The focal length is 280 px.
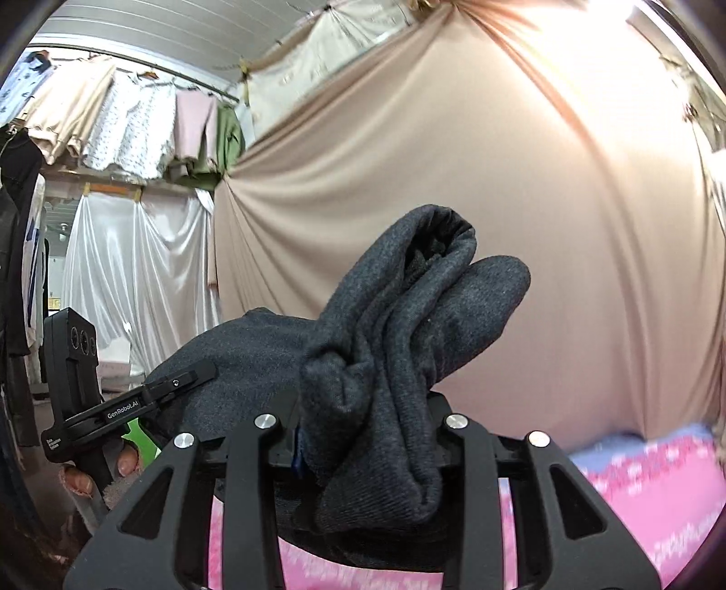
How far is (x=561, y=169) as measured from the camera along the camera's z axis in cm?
37.5

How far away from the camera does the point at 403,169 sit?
55.2cm

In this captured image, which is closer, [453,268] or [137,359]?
[453,268]

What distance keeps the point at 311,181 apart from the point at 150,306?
2.335 feet

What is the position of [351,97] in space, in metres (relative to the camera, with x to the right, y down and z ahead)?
(-0.024, -0.534, 0.612)

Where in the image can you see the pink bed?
(658, 490)

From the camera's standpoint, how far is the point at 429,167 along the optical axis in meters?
0.521

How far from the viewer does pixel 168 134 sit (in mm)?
798

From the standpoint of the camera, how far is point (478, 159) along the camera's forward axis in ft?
1.518

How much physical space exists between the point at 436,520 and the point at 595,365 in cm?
56.4

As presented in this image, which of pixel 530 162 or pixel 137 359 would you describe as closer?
pixel 530 162

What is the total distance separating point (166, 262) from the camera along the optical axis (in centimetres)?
86.6

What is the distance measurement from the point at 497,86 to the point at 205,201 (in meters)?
1.175

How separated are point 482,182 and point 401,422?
51.4 cm

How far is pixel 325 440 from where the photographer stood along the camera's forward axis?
72mm

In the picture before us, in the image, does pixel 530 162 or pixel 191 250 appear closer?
pixel 530 162

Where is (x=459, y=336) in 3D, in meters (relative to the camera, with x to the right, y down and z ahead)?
(0.039, 0.016, 0.105)

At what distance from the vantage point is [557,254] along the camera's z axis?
0.405 m
